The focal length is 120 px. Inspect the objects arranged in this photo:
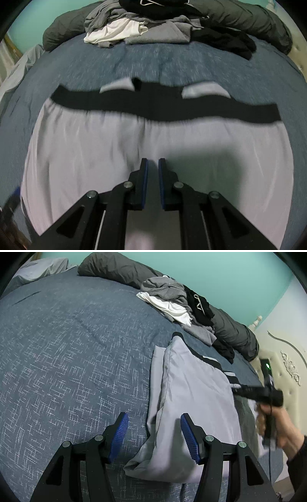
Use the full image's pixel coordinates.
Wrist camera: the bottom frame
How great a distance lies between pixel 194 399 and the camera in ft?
0.610

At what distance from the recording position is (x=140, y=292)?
0.447 m

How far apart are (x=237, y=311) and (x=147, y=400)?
142.9 centimetres

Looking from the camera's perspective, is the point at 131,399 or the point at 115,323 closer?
the point at 131,399

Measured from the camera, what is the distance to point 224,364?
524mm

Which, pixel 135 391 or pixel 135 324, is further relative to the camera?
pixel 135 324

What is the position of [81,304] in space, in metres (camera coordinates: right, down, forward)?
(-0.211, -0.230, 0.229)

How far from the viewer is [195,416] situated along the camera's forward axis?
0.166m

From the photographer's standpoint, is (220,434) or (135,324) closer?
(220,434)

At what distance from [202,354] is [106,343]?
350mm

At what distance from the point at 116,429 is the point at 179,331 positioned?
44.4 cm

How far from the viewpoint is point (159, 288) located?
404 mm

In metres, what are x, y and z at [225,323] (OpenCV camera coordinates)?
(0.541, -0.475, 0.702)

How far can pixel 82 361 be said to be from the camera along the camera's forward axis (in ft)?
0.523

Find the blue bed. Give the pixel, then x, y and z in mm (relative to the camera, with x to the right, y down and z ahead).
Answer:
(67, 348), at (-151, -63, 154)

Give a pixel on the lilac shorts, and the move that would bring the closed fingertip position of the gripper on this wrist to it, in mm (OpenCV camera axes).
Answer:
(191, 390), offset (62, -25, 63)

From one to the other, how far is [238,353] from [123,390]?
108.9 cm

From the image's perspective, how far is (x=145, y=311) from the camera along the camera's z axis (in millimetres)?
378

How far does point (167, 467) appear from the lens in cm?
10.6
